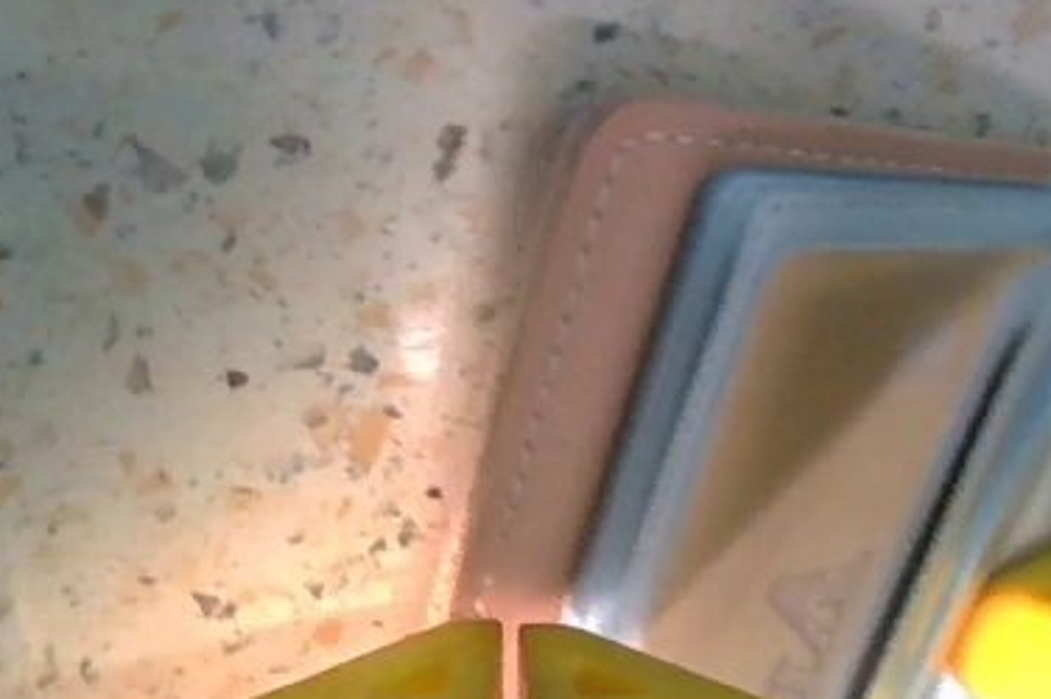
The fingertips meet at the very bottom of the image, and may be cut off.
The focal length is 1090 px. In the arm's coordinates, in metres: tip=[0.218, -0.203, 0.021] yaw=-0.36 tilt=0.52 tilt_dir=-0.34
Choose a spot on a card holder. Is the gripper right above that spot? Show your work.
Card holder: at (566, 367)
Going straight down, the gripper lands at: (453, 604)
Error right in the image ≈ 0.009 m
Error up in the image ≈ 0.026 m
Image right, in the arm's axes = (cos(yaw), sin(yaw)) = (cos(-0.36), sin(-0.36)) = (0.936, -0.352)
Image up, in the arm's axes = (-sin(yaw), cos(yaw)) = (0.352, 0.936)
Move = error right × image right + error up × image up = 0.009 × (0.936, -0.352) + 0.026 × (0.352, 0.936) = (0.018, 0.021) m
Target = tip + move = (0.218, -0.203) + (0.018, 0.021) = (0.236, -0.182) m
Distance to move = √(0.018² + 0.021²) = 0.028 m
Lined up (within 0.02 m)? 0.028 ≥ 0.02, so no
